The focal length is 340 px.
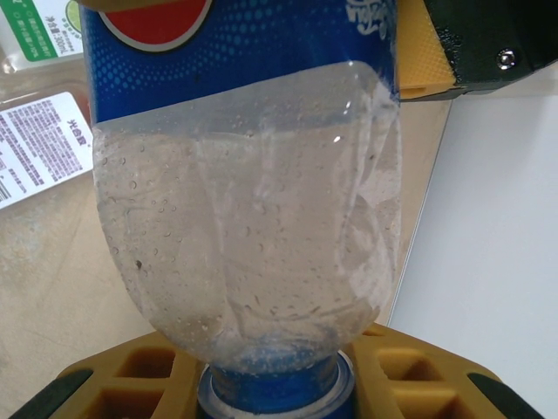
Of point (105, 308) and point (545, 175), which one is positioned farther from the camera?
point (545, 175)

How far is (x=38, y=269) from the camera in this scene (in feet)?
0.877

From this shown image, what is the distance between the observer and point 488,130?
692mm

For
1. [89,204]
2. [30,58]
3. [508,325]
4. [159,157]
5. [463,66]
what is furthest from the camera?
[508,325]

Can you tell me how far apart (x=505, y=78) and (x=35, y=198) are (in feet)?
0.974

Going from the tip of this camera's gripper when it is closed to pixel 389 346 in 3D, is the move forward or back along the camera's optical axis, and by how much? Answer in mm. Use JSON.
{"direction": "back", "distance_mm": 25}

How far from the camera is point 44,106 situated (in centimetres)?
21.8

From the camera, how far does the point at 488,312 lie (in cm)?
61.0

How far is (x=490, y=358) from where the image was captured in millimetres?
591

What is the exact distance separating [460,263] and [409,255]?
9.8cm

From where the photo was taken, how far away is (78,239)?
28.2 cm

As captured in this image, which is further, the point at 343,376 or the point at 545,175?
the point at 545,175

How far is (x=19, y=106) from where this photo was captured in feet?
0.691

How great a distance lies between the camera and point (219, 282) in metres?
0.051

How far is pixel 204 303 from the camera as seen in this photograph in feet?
0.170

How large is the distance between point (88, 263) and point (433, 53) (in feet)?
0.974

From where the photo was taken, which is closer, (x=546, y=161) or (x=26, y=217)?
(x=26, y=217)

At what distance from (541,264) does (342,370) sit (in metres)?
0.674

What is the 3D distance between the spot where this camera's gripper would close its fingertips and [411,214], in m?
0.600

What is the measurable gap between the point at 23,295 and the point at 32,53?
17.8 cm

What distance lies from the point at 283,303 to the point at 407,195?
612mm

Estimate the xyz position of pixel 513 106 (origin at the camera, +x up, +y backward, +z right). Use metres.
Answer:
(0.198, -0.673, 0.468)

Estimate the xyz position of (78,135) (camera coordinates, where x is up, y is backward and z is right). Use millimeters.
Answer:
(49, -232, -135)

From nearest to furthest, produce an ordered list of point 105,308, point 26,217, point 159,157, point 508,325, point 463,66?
point 159,157 < point 463,66 < point 26,217 < point 105,308 < point 508,325

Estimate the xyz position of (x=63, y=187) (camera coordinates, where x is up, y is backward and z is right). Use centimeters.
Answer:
(1.6, -26.8, -16.8)

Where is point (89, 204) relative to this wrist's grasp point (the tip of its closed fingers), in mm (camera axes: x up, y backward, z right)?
(36, -189, -156)

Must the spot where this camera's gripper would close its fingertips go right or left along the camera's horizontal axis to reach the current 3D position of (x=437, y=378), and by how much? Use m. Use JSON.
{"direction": "right", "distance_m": 0.028}
